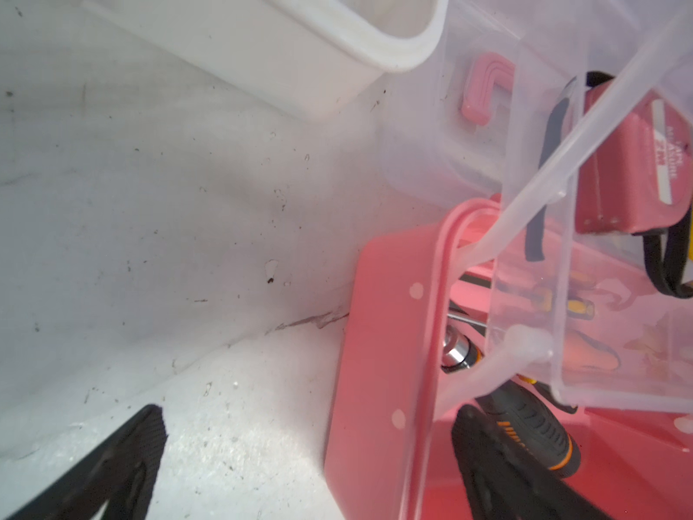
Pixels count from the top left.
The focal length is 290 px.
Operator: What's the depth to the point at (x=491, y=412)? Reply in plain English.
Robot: It's 0.210 metres away.
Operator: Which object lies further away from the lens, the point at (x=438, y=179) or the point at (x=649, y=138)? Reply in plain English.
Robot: The point at (x=438, y=179) is more distant.
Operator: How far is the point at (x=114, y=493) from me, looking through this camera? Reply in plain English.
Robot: I'd say 0.067 metres.
